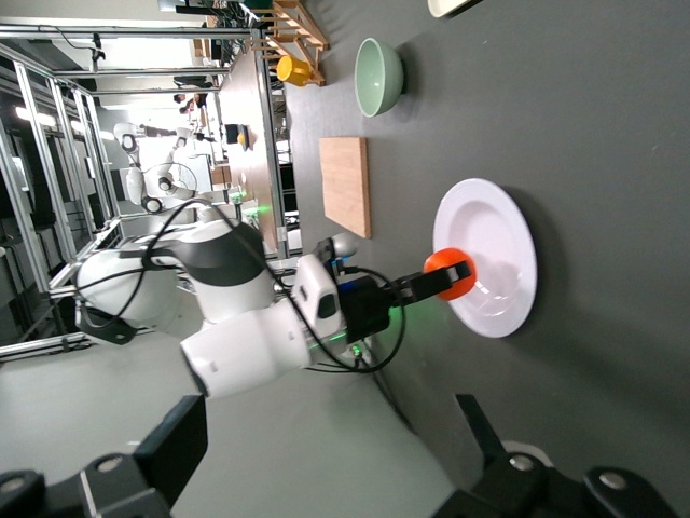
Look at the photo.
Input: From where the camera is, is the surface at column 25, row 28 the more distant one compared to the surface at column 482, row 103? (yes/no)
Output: yes
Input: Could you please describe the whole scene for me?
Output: A white robot arm reaches over a grey tabletop, with its black gripper at a round orange object above a white plate. A pale green bowl, a wooden board and a wooden rack with a yellow cup are also on the table. Metal framing and more robot arms can be seen in the background, and dark gripper parts show at the edge of the view.
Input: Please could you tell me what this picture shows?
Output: It shows a robotics workspace, seen sideways, where a white robot arm is handling an orange item by a plate, with a green bowl and a wooden board nearby.
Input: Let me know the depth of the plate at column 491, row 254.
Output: 58.7 cm
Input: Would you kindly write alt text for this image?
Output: A robot arm holding a round orange object over a white plate on a grey table.
